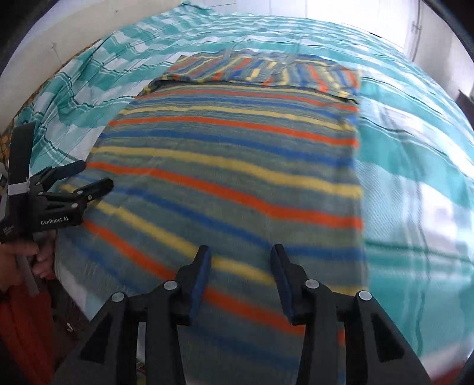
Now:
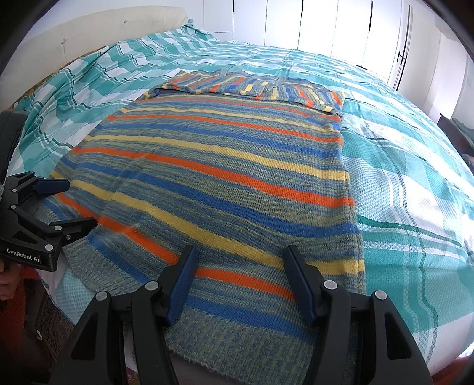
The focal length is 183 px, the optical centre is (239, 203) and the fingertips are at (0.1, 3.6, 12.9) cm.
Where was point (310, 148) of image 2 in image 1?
[323, 154]
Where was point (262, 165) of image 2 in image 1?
[270, 182]
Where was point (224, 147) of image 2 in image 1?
[229, 159]
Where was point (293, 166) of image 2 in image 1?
[302, 180]
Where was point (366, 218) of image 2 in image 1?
[376, 240]
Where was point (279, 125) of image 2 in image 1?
[290, 123]
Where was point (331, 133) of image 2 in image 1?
[346, 132]
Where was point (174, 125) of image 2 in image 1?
[176, 130]
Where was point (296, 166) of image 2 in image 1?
[306, 180]
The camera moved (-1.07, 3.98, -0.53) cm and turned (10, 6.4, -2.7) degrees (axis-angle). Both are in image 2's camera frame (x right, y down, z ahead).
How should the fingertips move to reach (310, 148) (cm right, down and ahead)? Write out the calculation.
Match in image 1: (323, 154)
Lens distortion: large, but it has little effect on this depth
Corrected for the turn = (323, 154) rotated by (-10, -6.4, 2.7) degrees = (299, 192)
Shift in y = 192 - 148 = 44 px
Pixels from centre = 192 - 203 = -11 px
Depth = (focal length · move down - pixels from centre · move ahead) / shift = (183 · 3.98 - (-11) · (-0.53)) / 44 = (728.34 - 5.83) / 44 = 722.51 / 44 = 16.4 cm
Right of the camera ≈ 7.0 cm
Down from the camera ≈ -5.4 cm
From the fingertips = (right, down, depth) - fingertips = (7.0, -5.4, 16.4) - (0.1, 3.6, 12.9) = (6.9, -9.0, 3.5) cm
Between the fingers? no
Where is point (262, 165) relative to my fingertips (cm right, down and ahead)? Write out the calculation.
Match in image 1: (270, 182)
Lens distortion: small
Corrected for the turn = (270, 182) rotated by (-10, -6.4, 2.7) degrees = (249, 215)
Shift in y = 215 - 165 = 50 px
Pixels from centre = 215 - 203 = 12 px
Depth = (focal length · move down - pixels from centre · move ahead) / shift = (183 · 3.98 - 12 · (-0.53)) / 50 = (728.34 - (-6.36)) / 50 = 734.7 / 50 = 14.7 cm
Right of the camera = (x - centre x) · depth / focal length = (262 - 239) · 14.7 / 183 = 1.8 cm
Down from the camera = (y - centre y) · depth / focal length = (165 - 203) · 14.7 / 183 = -3.1 cm
From the fingertips = (right, down, depth) - fingertips = (1.8, -3.1, 14.7) - (0.1, 3.6, 12.9) = (1.7, -6.7, 1.8) cm
Between the fingers? no
